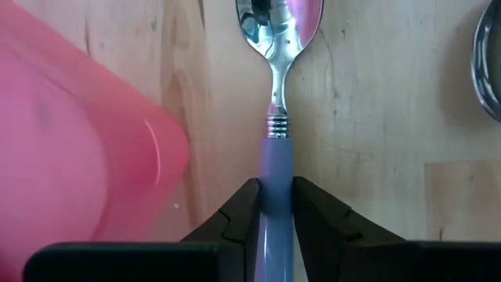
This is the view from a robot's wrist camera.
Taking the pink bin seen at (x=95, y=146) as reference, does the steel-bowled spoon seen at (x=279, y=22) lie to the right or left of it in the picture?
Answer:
Right
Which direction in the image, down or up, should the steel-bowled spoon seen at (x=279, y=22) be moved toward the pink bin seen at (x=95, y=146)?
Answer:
Down
